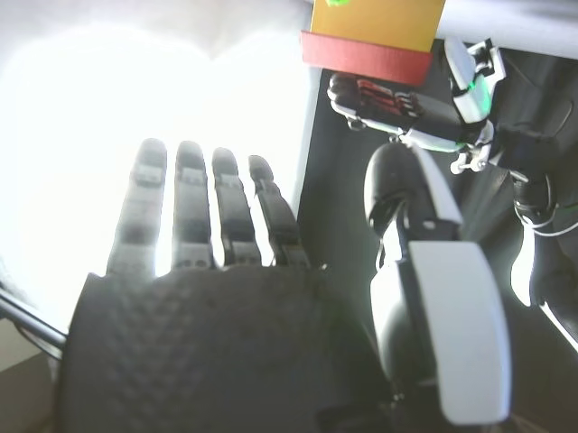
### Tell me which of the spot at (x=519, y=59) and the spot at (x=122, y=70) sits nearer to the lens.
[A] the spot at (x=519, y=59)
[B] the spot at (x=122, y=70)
[B]

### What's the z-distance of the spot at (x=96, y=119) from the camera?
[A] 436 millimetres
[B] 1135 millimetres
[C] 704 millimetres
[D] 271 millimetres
[A]

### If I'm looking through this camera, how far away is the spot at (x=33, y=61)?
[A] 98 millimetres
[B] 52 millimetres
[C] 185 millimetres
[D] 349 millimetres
[D]

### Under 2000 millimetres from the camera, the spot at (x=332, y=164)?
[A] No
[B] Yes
[B]

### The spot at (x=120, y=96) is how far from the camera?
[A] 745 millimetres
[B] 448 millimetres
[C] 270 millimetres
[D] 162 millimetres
[B]

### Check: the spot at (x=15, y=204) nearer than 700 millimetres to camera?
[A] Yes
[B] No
[A]

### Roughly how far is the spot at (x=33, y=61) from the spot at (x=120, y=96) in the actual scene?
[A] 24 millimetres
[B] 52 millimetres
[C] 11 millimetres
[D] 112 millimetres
[D]

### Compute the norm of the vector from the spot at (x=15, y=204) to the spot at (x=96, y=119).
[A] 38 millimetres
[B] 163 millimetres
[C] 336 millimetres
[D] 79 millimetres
[B]

